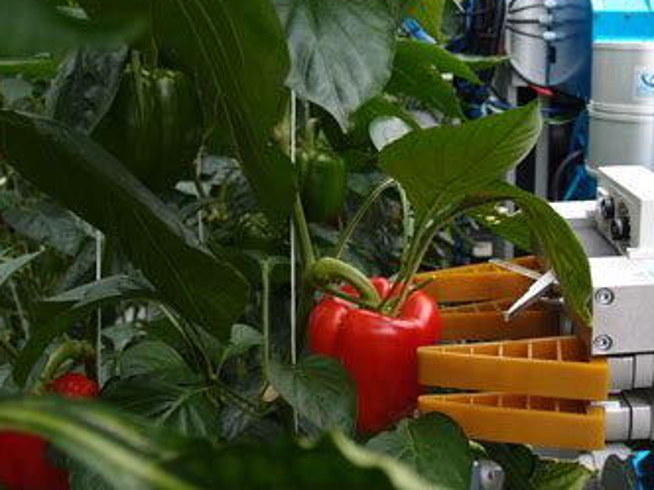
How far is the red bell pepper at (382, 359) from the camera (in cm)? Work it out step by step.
Edges: (356, 291), (356, 423)
Physical span ≈ 7.7 cm
Apparent span = 423 - 291 = 132 px
Focal length ≈ 980 px
Depth = focal length · physical span / apparent span = 980 · 7.7 / 132 = 57.2 cm
